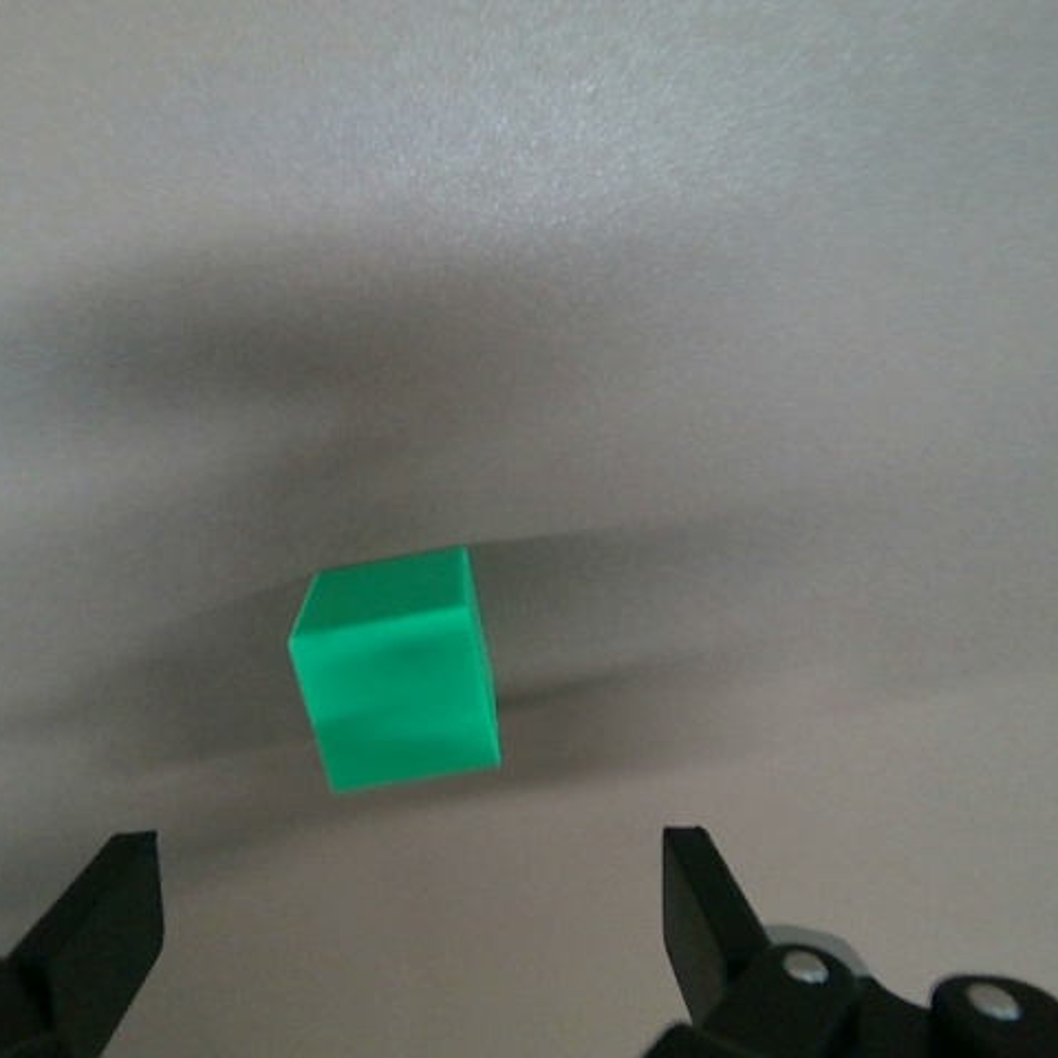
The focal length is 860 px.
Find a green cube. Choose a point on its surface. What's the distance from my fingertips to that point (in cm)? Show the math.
Where the fingertips would meet: at (412, 843), depth ≈ 16.4 cm
Green cube: at (386, 644), depth ≈ 15.8 cm
Forward = object depth - fingertip depth = 15.8 - 16.4 = -0.6 cm
Right of the fingertips ≈ -0.4 cm
Down from the fingertips ≈ -3.9 cm
Distance = sqrt(forward^2 + right^2 + down^2) = sqrt((-0.6)^2 + (-0.4)^2 + (-3.9)^2) = 4.0 cm
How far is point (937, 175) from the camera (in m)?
0.162
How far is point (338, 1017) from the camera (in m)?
0.232
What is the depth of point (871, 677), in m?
0.198
